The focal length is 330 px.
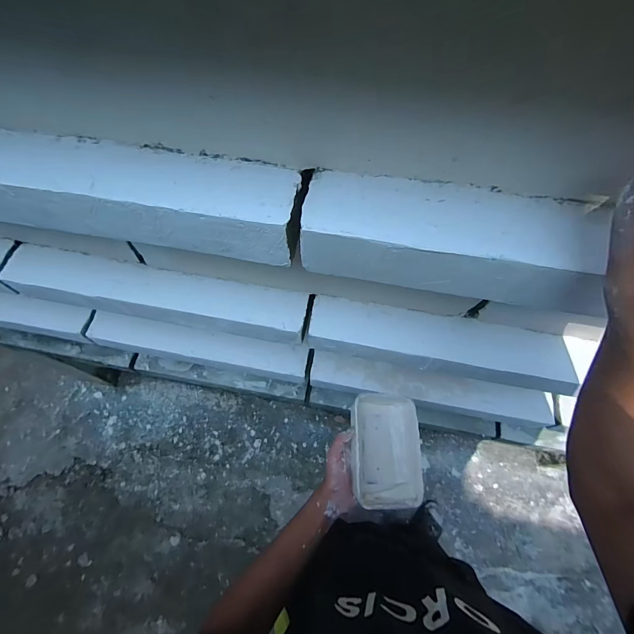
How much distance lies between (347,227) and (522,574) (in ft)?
5.248

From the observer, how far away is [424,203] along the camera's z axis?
0.349 m

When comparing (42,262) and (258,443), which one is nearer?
(42,262)

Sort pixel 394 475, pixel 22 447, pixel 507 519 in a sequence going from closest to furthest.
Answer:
pixel 394 475, pixel 507 519, pixel 22 447

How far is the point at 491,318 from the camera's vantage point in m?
0.600

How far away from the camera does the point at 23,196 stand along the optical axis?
0.376m

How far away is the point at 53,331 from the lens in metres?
0.997

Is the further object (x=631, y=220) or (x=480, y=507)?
(x=480, y=507)

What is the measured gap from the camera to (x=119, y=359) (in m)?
1.130

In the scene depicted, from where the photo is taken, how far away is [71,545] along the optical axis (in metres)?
1.304

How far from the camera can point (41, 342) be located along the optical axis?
115.2 cm

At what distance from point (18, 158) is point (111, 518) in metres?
1.466

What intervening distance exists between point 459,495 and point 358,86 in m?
1.531

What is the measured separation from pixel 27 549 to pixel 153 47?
5.924 ft

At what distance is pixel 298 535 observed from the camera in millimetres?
480

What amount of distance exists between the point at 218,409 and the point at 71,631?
0.867 meters

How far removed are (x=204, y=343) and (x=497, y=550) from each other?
4.561 feet

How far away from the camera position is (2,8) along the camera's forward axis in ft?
0.990

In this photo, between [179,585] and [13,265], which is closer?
[13,265]

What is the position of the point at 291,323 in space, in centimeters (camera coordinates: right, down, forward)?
(-4.6, 1.2, 59.8)

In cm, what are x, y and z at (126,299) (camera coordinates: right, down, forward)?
(-35.6, -3.3, 61.6)

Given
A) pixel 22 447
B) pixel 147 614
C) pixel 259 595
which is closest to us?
pixel 259 595

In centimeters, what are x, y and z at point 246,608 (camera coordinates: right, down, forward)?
(-8.9, 36.9, 41.7)
